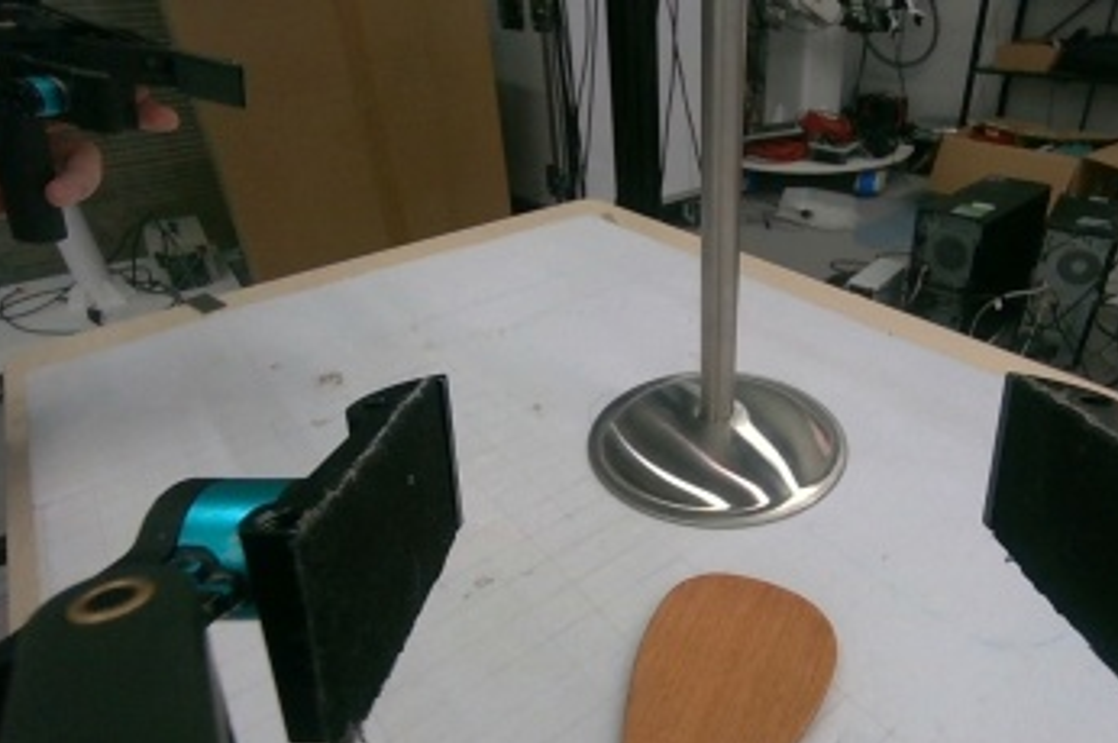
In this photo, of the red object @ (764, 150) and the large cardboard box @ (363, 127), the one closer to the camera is the large cardboard box.
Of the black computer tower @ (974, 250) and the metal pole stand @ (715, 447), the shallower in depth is the metal pole stand.
